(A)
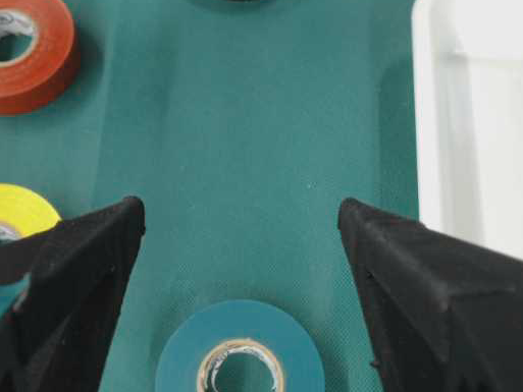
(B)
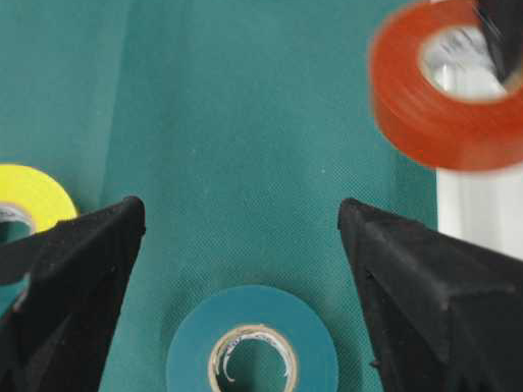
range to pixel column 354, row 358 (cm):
29
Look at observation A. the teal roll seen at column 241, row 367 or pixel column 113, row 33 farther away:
pixel column 113, row 33
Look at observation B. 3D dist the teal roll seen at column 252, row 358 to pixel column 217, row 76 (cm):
15
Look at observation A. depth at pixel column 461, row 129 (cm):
35
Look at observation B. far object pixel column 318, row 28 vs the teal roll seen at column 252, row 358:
pixel column 318, row 28
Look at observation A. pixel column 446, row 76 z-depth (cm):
36
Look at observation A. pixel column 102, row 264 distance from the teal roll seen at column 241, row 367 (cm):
19
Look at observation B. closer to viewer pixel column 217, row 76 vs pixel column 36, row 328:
pixel column 36, row 328
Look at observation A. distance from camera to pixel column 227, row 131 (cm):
35
